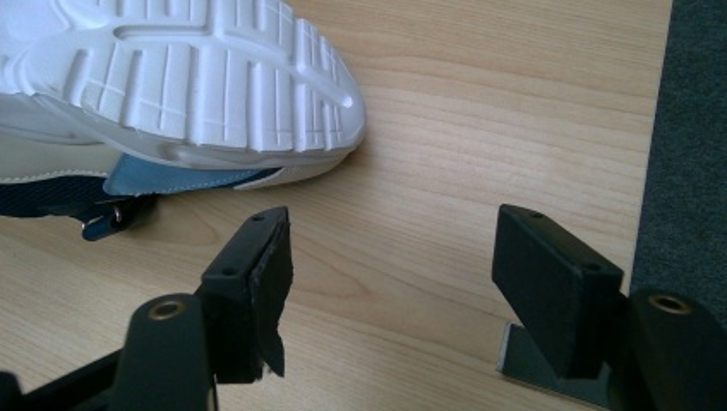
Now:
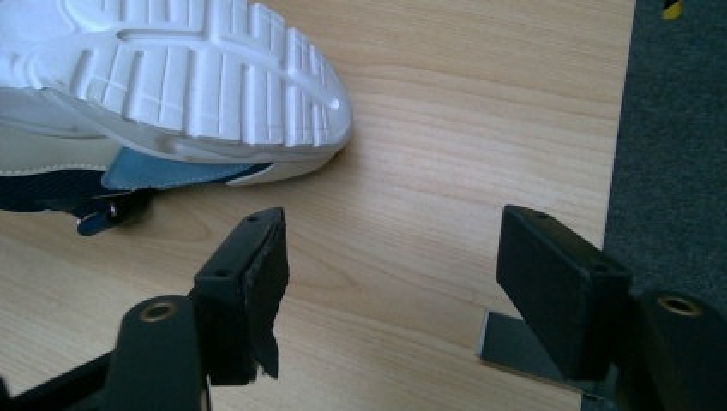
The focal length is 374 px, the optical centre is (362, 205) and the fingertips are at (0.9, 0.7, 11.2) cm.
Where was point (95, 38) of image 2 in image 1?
[90, 36]
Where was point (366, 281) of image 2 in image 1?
[381, 290]
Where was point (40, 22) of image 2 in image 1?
[32, 19]
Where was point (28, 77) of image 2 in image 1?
[19, 82]
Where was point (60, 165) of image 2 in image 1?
[60, 172]
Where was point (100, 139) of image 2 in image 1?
[99, 145]
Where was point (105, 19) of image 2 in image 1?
[101, 15]
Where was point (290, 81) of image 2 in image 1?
[300, 78]
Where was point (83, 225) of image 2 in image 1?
[87, 230]
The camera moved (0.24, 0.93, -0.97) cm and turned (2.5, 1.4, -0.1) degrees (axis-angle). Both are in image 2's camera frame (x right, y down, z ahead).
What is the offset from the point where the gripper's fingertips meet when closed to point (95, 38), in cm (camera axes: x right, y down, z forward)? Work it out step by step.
In image 1: (90, 36)
Lens distortion: small
Corrected for the turn = (90, 36) rotated by (-2.5, -1.4, 0.1) degrees = (81, 52)
Parallax in x = 81 − 95 = -14 px
Pixels from centre = 81 − 362 = -281 px
Depth = (focal length × move right − pixels from centre × move ahead) / parallax = (374 × 0.24 − (-281) × (-0.97)) / (-14) = (89.76 − 272.57) / (-14) = -182.81 / (-14) = 13.1 cm
Right of the camera ≈ -9.5 cm
Down from the camera ≈ -5.9 cm
From the fingertips = (right, down, depth) − fingertips = (-9.5, -5.9, 13.1) − (0.9, 0.7, 11.2) = (-10.4, -6.6, 1.9) cm
Between the fingers? no
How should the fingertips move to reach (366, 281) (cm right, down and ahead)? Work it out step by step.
In image 1: (381, 290)
Lens distortion: small
Corrected for the turn = (381, 290) rotated by (-2.5, -1.4, 0.1) degrees = (372, 307)
Parallax in y = 307 − 281 = 26 px
Pixels from centre = 307 − 205 = 102 px
Depth = (focal length × move down − pixels from centre × move ahead) / parallax = (374 × 0.93 − 102 × (-0.97)) / 26 = (347.82 − (-98.94)) / 26 = 446.76 / 26 = 17.2 cm
Right of the camera = (x − centre x) × depth / focal length = (366 − 362) × 17.2 / 374 = 0.2 cm
Down from the camera = (y − centre y) × depth / focal length = (281 − 205) × 17.2 / 374 = 3.5 cm
From the fingertips = (right, down, depth) − fingertips = (0.2, 3.5, 17.2) − (0.9, 0.7, 11.2) = (-0.7, 2.8, 6.0) cm
Between the fingers? no
